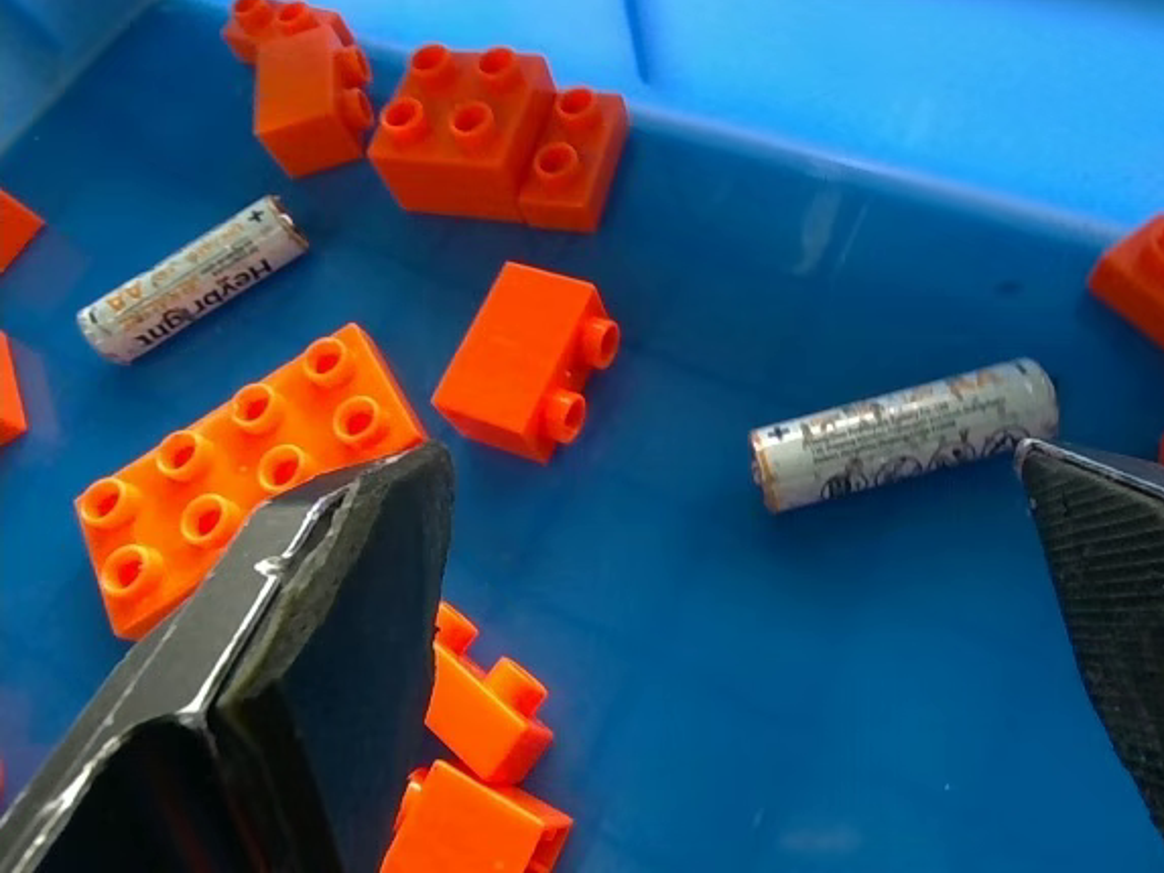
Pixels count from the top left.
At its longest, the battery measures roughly 4.8 cm.
